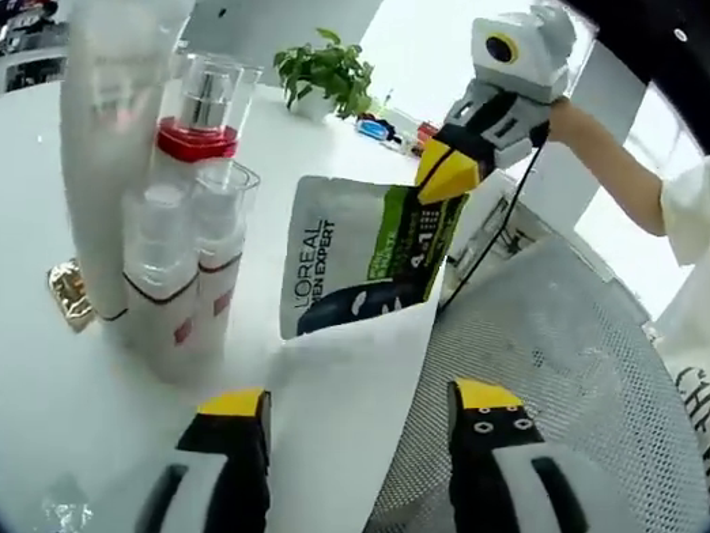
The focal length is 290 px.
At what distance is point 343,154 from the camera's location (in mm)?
708

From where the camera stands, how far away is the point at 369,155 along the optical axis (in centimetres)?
82.3

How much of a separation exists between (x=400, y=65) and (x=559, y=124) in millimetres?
2329

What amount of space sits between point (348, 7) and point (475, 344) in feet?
9.025

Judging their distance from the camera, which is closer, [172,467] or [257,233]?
[172,467]

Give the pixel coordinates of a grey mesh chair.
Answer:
(556, 378)

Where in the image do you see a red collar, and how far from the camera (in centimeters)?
[200,133], 10.5 centimeters

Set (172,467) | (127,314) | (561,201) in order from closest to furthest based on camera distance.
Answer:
(172,467), (127,314), (561,201)

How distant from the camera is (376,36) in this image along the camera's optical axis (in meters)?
1.843

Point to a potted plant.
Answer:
[332, 72]

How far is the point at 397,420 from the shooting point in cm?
18.9

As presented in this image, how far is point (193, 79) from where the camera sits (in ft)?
0.300

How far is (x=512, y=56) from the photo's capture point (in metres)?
0.141

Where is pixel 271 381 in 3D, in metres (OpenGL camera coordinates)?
(-0.055, -0.076, -0.173)

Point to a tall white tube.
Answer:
(99, 161)

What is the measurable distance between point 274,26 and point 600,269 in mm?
3906

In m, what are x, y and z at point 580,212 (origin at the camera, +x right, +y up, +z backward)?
(1.958, 0.443, -1.900)

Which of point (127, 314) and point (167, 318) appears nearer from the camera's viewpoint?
point (167, 318)

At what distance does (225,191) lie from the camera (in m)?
0.099

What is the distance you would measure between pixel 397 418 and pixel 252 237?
21.5 centimetres

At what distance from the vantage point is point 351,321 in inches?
8.85
